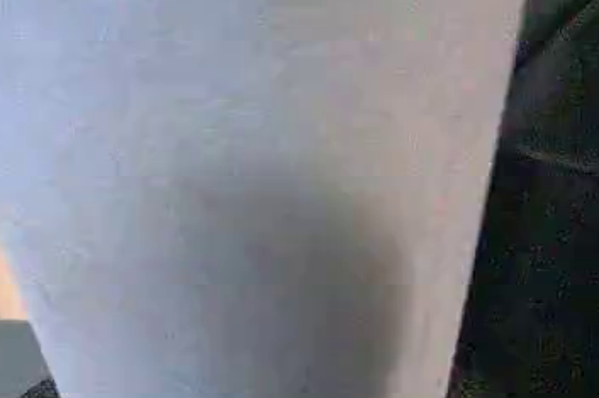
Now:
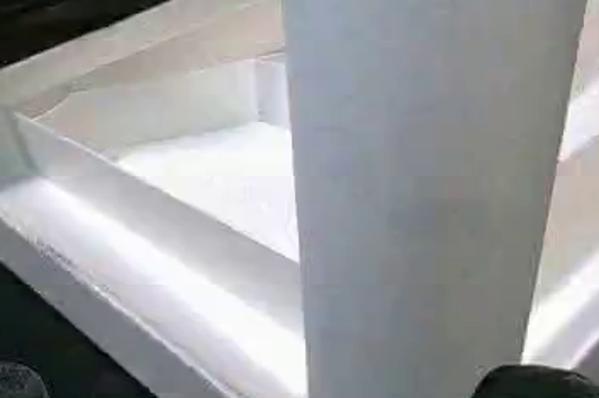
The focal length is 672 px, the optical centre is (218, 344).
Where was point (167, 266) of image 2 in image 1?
out of view
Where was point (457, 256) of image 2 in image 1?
moved
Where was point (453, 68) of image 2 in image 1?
moved
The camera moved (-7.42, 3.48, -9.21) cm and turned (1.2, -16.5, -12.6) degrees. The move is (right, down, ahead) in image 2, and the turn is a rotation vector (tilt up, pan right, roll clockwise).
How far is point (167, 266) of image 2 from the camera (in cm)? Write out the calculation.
Same point in image 1: out of view, so can't triangulate
Estimated depth ≈ 28.2 cm
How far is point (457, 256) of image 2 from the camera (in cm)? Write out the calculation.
Same point in image 1: it moved, so can't triangulate
Estimated depth ≈ 9.2 cm
